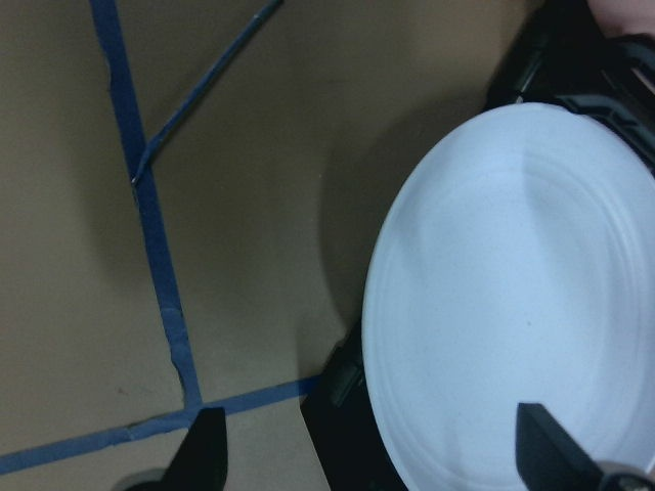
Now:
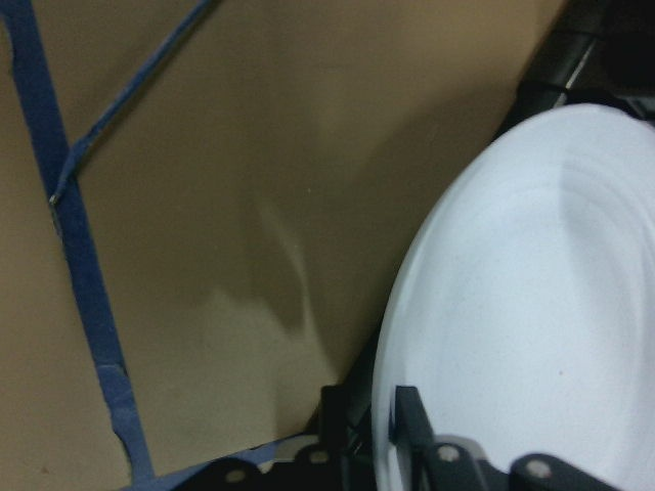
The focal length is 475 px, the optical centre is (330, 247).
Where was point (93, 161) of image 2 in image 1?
[162, 152]
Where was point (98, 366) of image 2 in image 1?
[162, 309]
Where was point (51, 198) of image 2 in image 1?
[133, 180]
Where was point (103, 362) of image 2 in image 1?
[166, 306]
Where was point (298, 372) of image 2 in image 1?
[314, 323]
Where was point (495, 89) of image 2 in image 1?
[469, 95]
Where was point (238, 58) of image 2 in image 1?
[266, 77]
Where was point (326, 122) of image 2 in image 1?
[333, 123]
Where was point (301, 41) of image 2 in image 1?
[312, 63]
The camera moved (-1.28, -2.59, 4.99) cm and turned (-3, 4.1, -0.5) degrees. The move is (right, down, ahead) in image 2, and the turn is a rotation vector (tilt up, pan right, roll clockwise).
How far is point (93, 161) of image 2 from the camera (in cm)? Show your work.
Same point in image 1: (162, 152)
Lens distortion: small
With the camera's turn undone = (162, 152) rotated by (3, -4.1, 0.5) degrees = (121, 121)
Shift in y = 121 - 161 = -40 px
Pixels from centre = 121 - 247 = -126 px
Depth = (focal length * move down - pixels from centre * move ahead) / shift = (475 * (-2.59) - (-126) * 4.99) / (-40) = (-1230.25 - (-628.74)) / (-40) = -601.51 / (-40) = 15.0 cm
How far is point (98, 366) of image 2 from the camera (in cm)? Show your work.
Same point in image 1: (162, 309)
Lens distortion: small
With the camera's turn undone = (162, 309) rotated by (3, -4.1, 0.5) degrees = (123, 284)
Shift in y = 284 - 366 = -82 px
Pixels from centre = 284 - 247 = 37 px
Depth = (focal length * move down - pixels from centre * move ahead) / shift = (475 * (-2.59) - 37 * 4.99) / (-82) = (-1230.25 - 184.63) / (-82) = -1414.88 / (-82) = 17.3 cm
